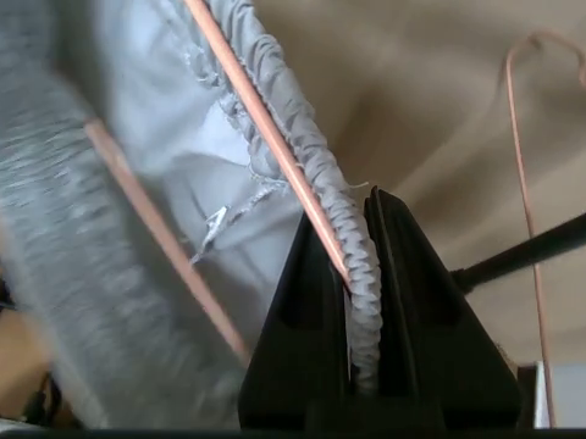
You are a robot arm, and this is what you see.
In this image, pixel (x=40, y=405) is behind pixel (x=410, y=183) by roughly 0.179 m.
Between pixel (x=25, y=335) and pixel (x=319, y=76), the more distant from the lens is pixel (x=25, y=335).
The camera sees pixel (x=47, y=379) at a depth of 0.963 m.
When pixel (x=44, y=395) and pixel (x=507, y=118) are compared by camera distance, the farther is pixel (x=44, y=395).
